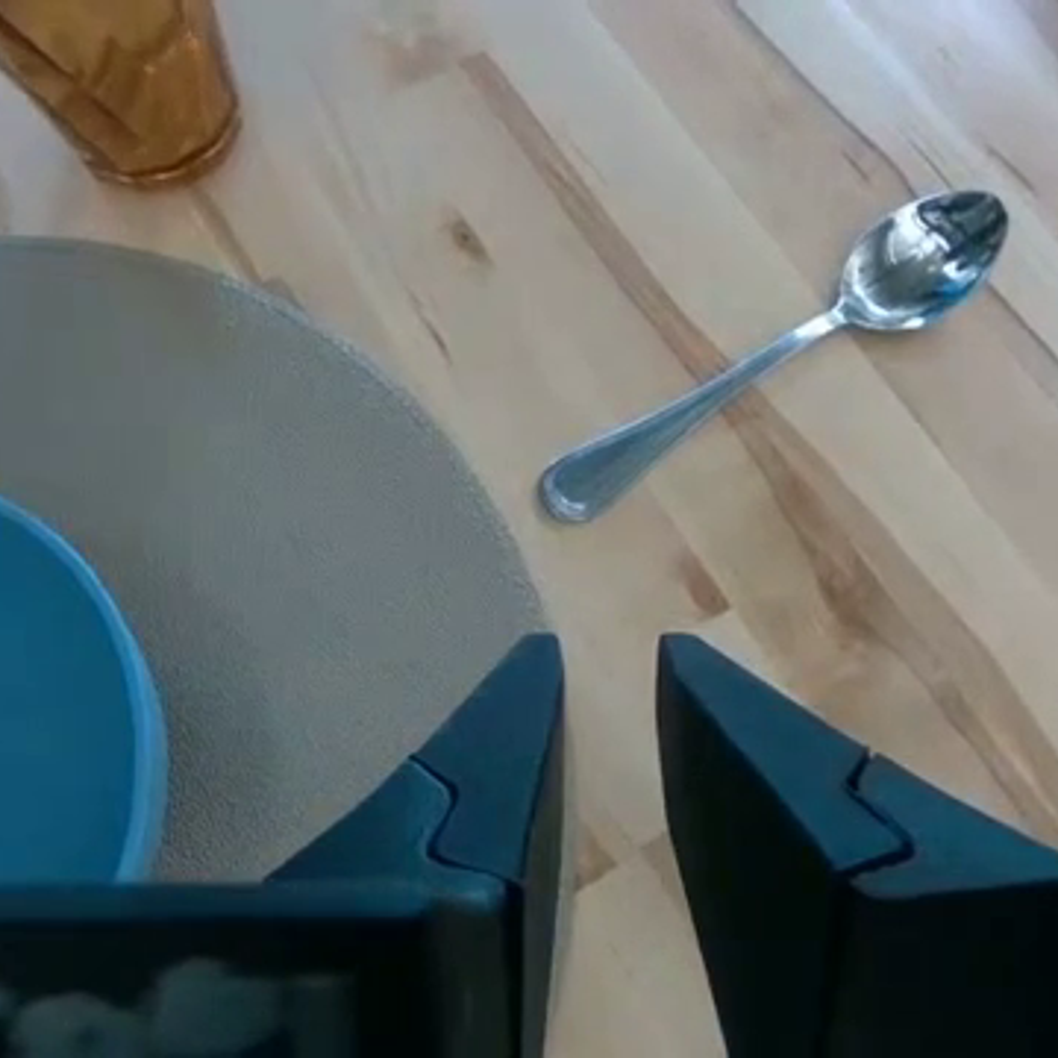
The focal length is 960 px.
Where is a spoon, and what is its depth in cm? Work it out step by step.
Position in the image: (918, 260)
Edges: (560, 518), (1000, 204)
Span in pixels = √((1000 - 560)² + (518 - 204)²) = 541 px
Physical span ≈ 17.9 cm
Depth = focal length × physical span / span in pixels = 960 × 17.9 / 541 = 31.8 cm
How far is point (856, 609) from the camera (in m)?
0.294
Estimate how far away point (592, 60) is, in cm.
35.8
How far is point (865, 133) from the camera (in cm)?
35.0
